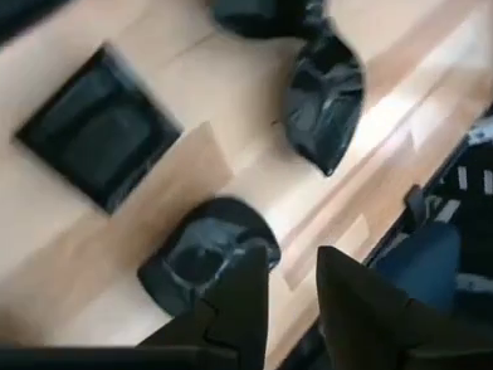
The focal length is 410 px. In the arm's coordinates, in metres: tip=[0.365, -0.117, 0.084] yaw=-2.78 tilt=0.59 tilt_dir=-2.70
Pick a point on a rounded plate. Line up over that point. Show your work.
Rounded plate: at (206, 249)
Where the gripper would land: (132, 169)
Offset right in the image ≈ 0.037 m
Offset up in the image ≈ -0.054 m
Image right, in the arm's axes = (cos(yaw), sin(yaw)) = (cos(-2.78), sin(-2.78)) = (-0.935, -0.354)
Image up, in the arm's axes = (-sin(yaw), cos(yaw)) = (0.354, -0.935)
Move = offset right · image right + offset up · image up = 0.037 · (-0.935, -0.354) + (-0.054) · (0.354, -0.935) = (-0.054, 0.037) m
Goal = tip + move = (0.365, -0.117) + (-0.054, 0.037) = (0.311, -0.080) m
Distance to move = √((-0.054)² + 0.037²) = 0.065 m
Lined up to begin with (within 0.02 m)? 0.065 ≥ 0.02, so no
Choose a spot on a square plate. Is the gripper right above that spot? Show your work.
Square plate: at (98, 130)
Where the gripper would land: (132, 169)
Offset right in the image ≈ -0.016 m
Offset up in the image ≈ 0.023 m
Image right, in the arm's axes = (cos(yaw), sin(yaw)) = (cos(-2.78), sin(-2.78)) = (-0.935, -0.354)
Image up, in the arm's axes = (-sin(yaw), cos(yaw)) = (0.354, -0.935)
Move = offset right · image right + offset up · image up = -0.016 · (-0.935, -0.354) + 0.023 · (0.354, -0.935) = (0.023, -0.016) m
Goal = tip + move = (0.365, -0.117) + (0.023, -0.016) = (0.388, -0.133) m
Distance to move = √(0.023² + (-0.016)²) = 0.028 m
Lined up (within 0.02 m)? 0.028 ≥ 0.02, so no
